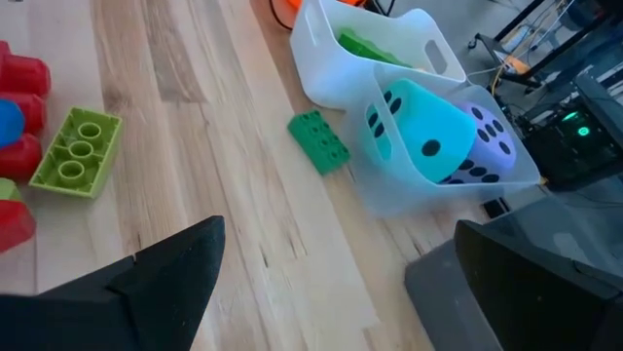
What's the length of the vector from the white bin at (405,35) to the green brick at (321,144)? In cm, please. 25.0 cm
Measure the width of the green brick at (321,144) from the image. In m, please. 0.034 m
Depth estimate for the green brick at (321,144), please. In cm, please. 30.6 cm
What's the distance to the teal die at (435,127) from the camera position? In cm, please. 27.9 cm
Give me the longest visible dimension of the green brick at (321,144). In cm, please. 6.4 cm
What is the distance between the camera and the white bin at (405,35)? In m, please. 0.445 m
